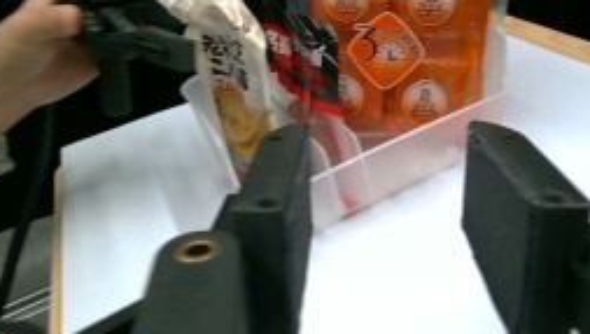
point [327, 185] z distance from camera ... 346 mm.
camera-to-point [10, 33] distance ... 379 mm.
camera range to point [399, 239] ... 348 mm.
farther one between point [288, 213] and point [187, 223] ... Point [187, 223].
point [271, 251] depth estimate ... 75 mm.
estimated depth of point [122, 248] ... 409 mm.
